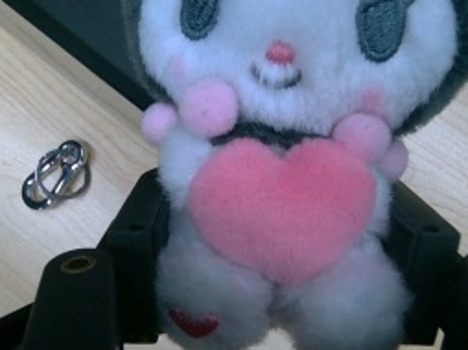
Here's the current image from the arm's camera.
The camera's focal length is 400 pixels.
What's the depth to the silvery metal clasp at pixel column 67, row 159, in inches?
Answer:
9.2 in.
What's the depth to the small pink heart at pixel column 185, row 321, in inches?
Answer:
3.0 in.
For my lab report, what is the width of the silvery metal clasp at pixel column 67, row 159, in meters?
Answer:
Looks like 0.027 m.
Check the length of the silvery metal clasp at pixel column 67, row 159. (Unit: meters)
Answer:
I'd say 0.042 m.
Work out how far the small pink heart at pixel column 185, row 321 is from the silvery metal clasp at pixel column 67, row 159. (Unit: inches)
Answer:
Close to 7.3 in.
